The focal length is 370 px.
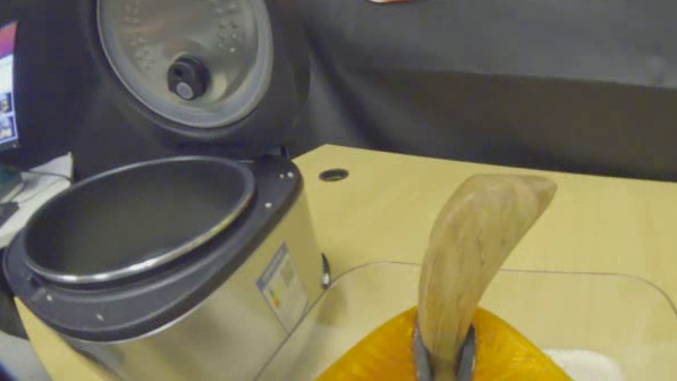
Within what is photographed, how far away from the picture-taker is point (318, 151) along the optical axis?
813 millimetres

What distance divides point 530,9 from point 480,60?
0.459 ft

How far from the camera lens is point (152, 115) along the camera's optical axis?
36.0 cm

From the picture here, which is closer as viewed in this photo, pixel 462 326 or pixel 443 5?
pixel 462 326

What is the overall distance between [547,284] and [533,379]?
0.275 meters

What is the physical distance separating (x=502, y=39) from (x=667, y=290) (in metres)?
0.514

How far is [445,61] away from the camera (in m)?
0.640

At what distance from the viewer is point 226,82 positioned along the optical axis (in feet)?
0.994

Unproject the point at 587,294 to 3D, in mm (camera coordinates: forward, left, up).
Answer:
(279, -224, -116)

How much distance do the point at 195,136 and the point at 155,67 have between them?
0.090 m

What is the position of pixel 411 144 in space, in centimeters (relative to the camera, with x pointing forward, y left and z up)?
(78.5, -15.5, 11.3)

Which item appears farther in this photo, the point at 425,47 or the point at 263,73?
the point at 425,47

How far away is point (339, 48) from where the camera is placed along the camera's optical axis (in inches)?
32.68

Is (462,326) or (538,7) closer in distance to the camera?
(462,326)

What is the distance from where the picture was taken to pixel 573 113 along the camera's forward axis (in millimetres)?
505

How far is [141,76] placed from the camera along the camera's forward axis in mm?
333

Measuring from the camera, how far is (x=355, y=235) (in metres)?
0.462

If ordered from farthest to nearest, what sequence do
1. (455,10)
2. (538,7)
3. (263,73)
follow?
1. (455,10)
2. (538,7)
3. (263,73)

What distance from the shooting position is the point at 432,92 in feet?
2.258

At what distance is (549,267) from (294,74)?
12.55 inches

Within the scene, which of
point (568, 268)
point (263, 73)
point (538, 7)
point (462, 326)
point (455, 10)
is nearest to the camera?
point (462, 326)

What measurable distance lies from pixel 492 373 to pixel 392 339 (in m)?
0.037

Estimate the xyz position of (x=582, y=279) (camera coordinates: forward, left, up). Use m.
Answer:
(0.299, -0.232, -0.105)
